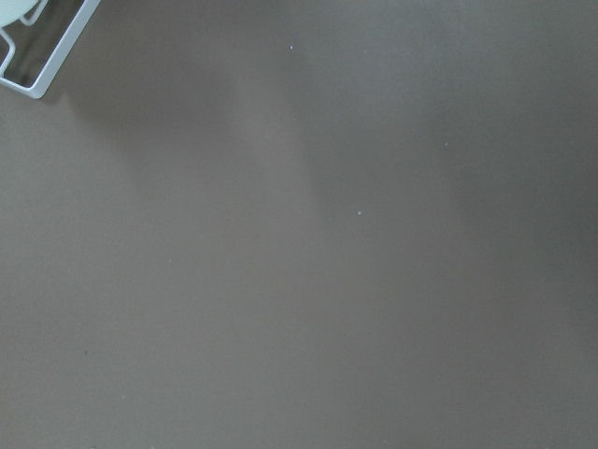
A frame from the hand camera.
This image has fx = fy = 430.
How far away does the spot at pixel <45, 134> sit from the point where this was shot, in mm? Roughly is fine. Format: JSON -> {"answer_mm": 310}
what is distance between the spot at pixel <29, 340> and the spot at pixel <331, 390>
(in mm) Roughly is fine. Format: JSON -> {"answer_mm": 209}
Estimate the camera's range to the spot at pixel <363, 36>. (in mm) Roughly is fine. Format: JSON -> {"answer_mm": 354}
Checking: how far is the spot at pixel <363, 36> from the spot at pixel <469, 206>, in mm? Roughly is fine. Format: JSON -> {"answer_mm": 162}
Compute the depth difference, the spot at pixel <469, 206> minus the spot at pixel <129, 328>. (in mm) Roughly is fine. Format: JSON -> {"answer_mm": 46}
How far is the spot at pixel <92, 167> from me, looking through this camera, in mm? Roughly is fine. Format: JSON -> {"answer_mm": 311}
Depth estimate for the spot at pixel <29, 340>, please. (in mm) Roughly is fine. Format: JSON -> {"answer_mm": 290}
